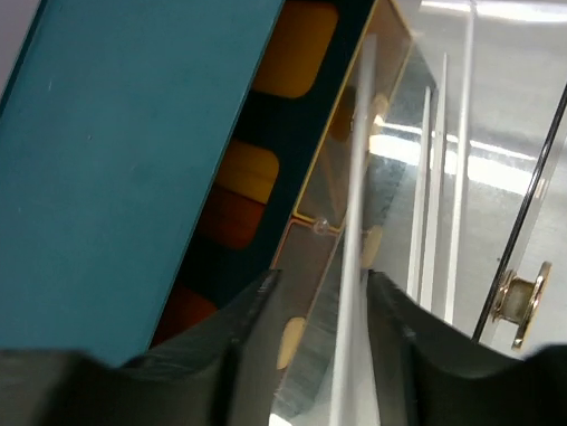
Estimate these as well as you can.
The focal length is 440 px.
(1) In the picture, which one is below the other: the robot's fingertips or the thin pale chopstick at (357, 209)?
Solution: The robot's fingertips.
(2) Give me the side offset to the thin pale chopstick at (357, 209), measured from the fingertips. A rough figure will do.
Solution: Right by 27 millimetres.
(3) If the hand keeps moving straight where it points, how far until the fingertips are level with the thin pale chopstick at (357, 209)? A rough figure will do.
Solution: 159 millimetres.
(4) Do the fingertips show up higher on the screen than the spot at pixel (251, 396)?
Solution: Yes.
